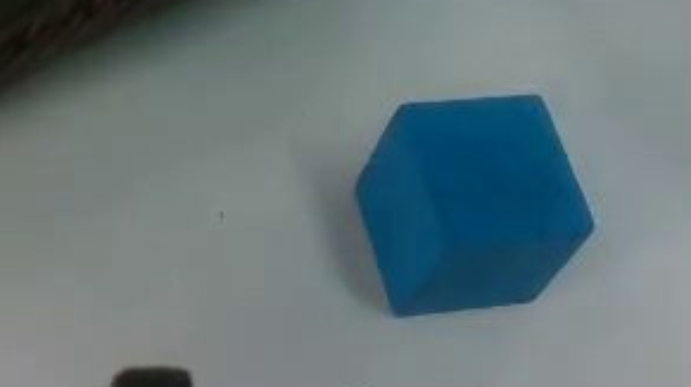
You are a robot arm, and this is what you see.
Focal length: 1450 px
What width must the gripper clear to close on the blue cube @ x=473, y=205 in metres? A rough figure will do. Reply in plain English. The blue cube @ x=473, y=205 is approximately 0.07 m in width.
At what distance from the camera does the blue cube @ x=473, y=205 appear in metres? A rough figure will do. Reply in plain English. The depth at the blue cube @ x=473, y=205 is 0.43 m.
